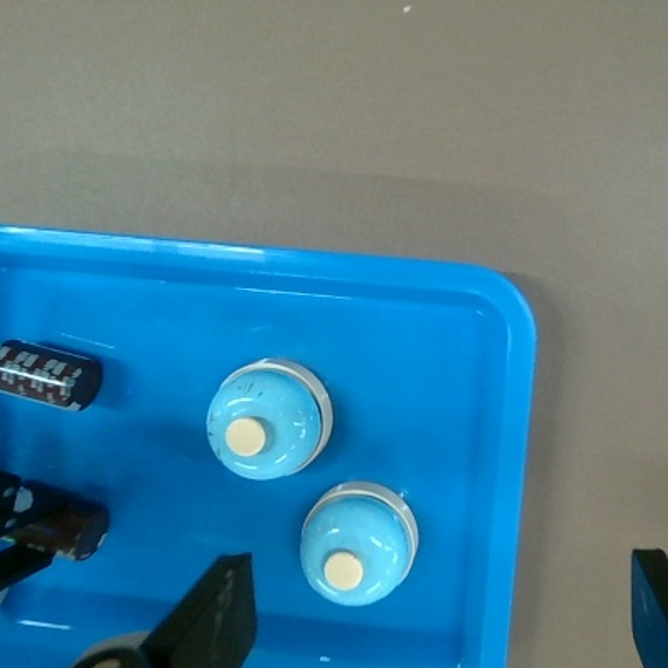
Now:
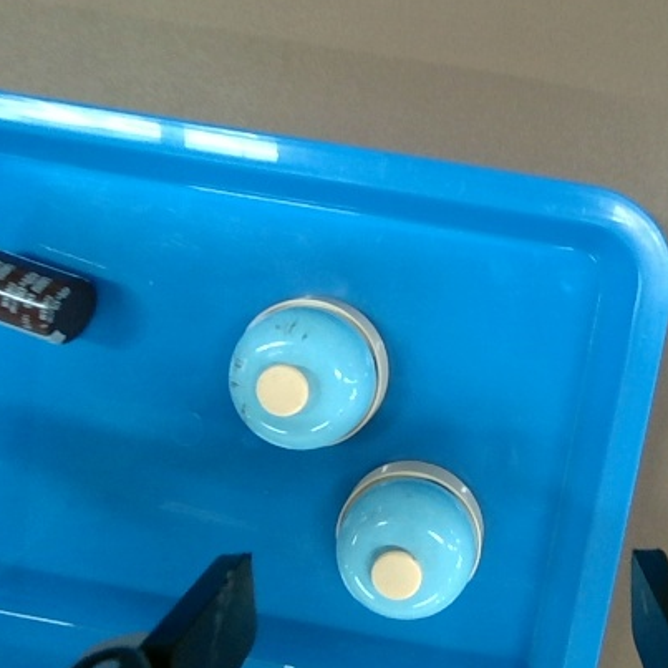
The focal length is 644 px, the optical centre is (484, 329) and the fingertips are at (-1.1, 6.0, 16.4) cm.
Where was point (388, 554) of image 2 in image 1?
[336, 555]
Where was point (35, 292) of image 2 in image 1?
[55, 374]
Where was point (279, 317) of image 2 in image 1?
[240, 380]
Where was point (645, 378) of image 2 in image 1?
[521, 408]
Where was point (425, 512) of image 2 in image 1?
[365, 521]
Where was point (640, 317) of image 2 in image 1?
[512, 362]
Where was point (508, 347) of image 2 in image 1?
[422, 387]
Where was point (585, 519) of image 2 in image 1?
[489, 519]
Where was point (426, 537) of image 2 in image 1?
[366, 541]
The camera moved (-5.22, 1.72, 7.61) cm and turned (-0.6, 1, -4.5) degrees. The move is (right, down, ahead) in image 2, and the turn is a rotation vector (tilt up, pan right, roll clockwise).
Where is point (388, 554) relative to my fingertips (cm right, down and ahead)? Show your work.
Same point in image 1: (336, 555)
Lens distortion: small
Corrected for the turn = (336, 555) rotated by (0.6, -1, 4.5) degrees = (308, 536)
Shift in x = 308 - 388 = -80 px
Pixels from centre = 308 - 484 = -176 px
Depth = (focal length * move right - pixels from centre * move ahead) / shift = (644 * (-5.22) - (-176) * 7.61) / (-80) = (-3361.68 - (-1339.36)) / (-80) = -2022.32 / (-80) = 25.3 cm
Right of the camera = (x - centre x) * depth / focal length = (388 - 484) * 25.3 / 644 = -3.8 cm
Down from the camera = (y - centre y) * depth / focal length = (554 - 329) * 25.3 / 644 = 8.8 cm
From the fingertips = (right, down, depth) - fingertips = (-3.8, 8.8, 25.3) - (-1.1, 6.0, 16.4) = (-2.7, 2.8, 8.9) cm
Would closing now pinch that exact spot? no
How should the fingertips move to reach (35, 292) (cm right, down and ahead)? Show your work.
Same point in image 1: (55, 374)
Lens distortion: small
Corrected for the turn = (55, 374) rotated by (0.6, -1, 4.5) degrees = (37, 333)
Shift in y = 333 - 292 = 41 px
Pixels from centre = 333 - 329 = 4 px
Depth = (focal length * move down - pixels from centre * move ahead) / shift = (644 * 1.72 - 4 * 7.61) / 41 = (1107.68 - 30.44) / 41 = 1077.24 / 41 = 26.3 cm
Right of the camera ~ -18.6 cm
Down from the camera ~ -1.5 cm
From the fingertips = (right, down, depth) - fingertips = (-18.6, -1.5, 26.3) - (-1.1, 6.0, 16.4) = (-17.5, -7.5, 9.9) cm
Would closing now pinch that exact spot? no
